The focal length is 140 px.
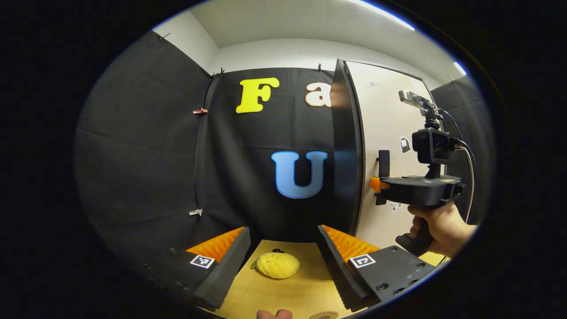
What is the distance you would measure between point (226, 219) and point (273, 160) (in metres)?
0.547

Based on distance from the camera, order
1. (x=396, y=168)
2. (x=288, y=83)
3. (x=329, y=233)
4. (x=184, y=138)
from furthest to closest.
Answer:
(x=288, y=83), (x=184, y=138), (x=396, y=168), (x=329, y=233)

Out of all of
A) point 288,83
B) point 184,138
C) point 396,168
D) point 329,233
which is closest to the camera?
point 329,233

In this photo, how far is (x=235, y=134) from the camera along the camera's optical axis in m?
0.830

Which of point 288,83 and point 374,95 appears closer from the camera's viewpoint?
point 374,95

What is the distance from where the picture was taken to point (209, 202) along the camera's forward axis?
2.613 feet

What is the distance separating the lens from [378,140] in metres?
0.304

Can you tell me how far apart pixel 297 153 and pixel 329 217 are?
1.596ft

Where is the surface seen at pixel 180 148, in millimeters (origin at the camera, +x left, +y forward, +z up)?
(580, 660, 84)

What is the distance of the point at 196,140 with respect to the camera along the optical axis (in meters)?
0.796

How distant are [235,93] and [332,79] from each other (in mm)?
736

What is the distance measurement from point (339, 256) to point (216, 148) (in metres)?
0.882

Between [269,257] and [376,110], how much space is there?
760 mm

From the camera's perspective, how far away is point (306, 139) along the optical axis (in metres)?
0.800

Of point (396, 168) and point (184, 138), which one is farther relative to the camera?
point (184, 138)

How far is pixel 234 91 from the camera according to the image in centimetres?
84.4

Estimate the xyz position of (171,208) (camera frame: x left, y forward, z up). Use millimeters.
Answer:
(587, 540, -282)

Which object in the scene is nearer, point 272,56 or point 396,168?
point 396,168

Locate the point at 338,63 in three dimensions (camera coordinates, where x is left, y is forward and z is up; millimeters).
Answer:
(-203, 367, 401)

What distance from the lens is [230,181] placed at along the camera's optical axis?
0.818 meters

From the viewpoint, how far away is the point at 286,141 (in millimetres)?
806

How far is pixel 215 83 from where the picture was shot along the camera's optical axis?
84.9 centimetres

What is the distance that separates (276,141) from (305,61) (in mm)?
855
